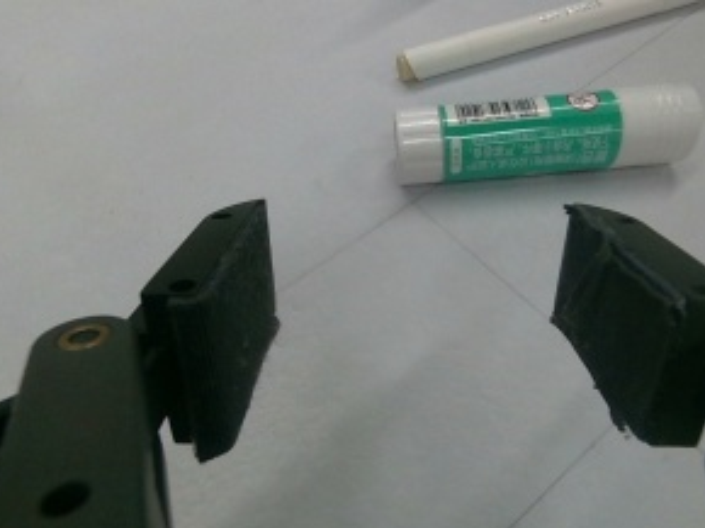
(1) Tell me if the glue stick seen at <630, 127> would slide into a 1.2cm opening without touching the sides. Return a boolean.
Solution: False
